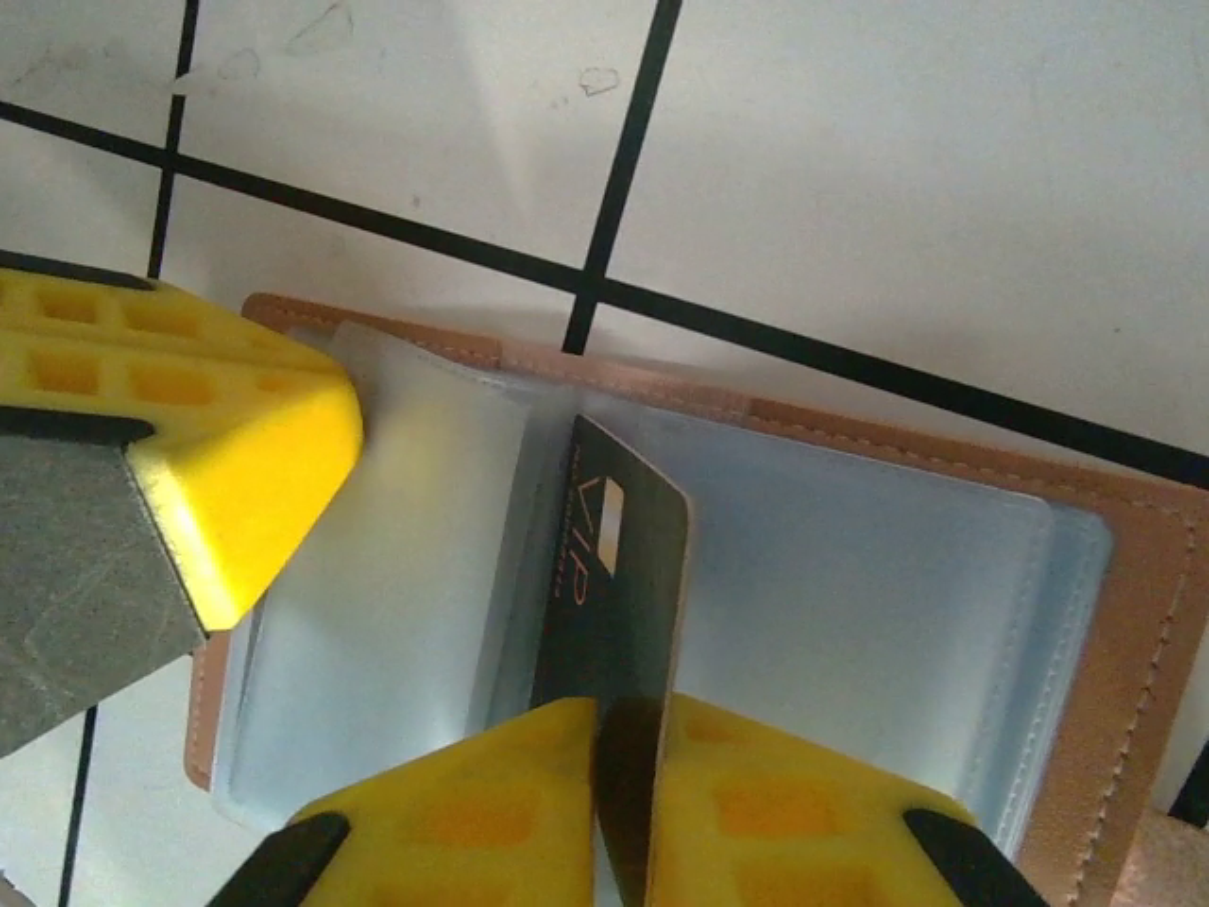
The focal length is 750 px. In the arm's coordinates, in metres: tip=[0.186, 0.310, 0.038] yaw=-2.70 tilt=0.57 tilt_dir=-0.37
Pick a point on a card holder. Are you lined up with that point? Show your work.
Card holder: at (1005, 533)
Where the gripper would land: (670, 687)
Offset right in the picture ≈ 0.044 m
Offset up in the picture ≈ 0.025 m
Picture right, in the arm's axes = (cos(yaw), sin(yaw)) = (cos(-2.70), sin(-2.70)) = (-0.904, -0.427)
Picture up, in the arm's axes = (-sin(yaw), cos(yaw)) = (0.427, -0.904)
Move = offset right · picture right + offset up · picture up = 0.044 · (-0.904, -0.427) + 0.025 · (0.427, -0.904) = (-0.029, -0.041) m
New position = tip + move = (0.186, 0.310) + (-0.029, -0.041) = (0.157, 0.269) m
Length of the move = √((-0.029)² + (-0.041)²) = 0.050 m
Lined up (within 0.02 m)? 0.050 ≥ 0.02, so no
